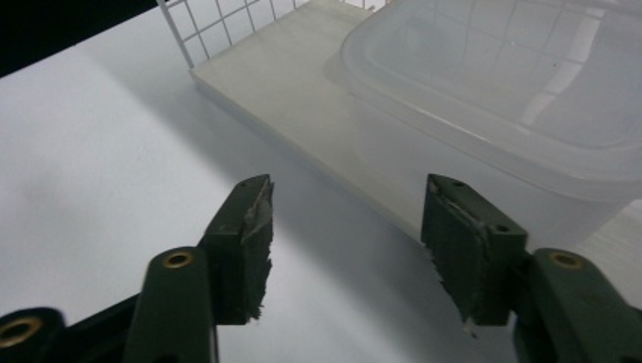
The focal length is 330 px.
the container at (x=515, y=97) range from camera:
0.21 metres
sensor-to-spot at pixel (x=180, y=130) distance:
0.24 metres
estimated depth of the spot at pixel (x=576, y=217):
0.15 metres
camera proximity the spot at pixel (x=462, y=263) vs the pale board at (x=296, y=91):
the spot at pixel (x=462, y=263)
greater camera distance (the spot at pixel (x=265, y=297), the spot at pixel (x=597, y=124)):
the spot at pixel (x=597, y=124)
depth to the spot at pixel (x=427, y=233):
0.10 metres
